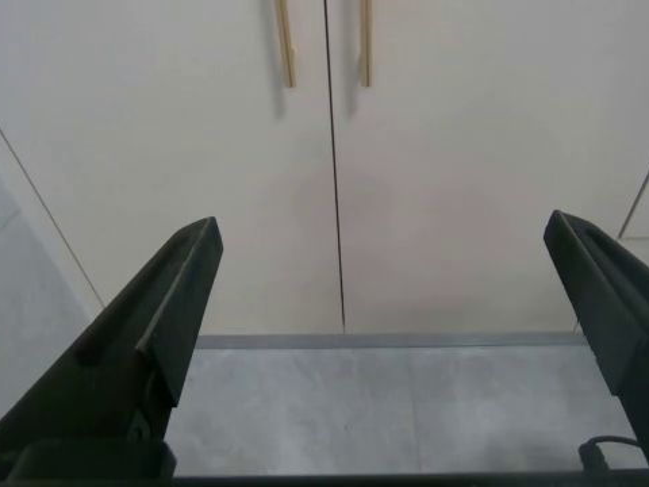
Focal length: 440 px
the double cabinet doors near (326, 161) depth value (mm): 538
the spot at pixel (437, 229) z distance from camera (mm): 601
the spot at pixel (226, 382) distance from lens (mm): 803
far object the spot at pixel (391, 368) vs the spot at pixel (453, 252): spot at pixel (391, 368)
the spot at pixel (526, 330) distance from viewpoint (mm): 739
nearer of the spot at pixel (394, 52) and the spot at pixel (542, 307): spot at pixel (394, 52)
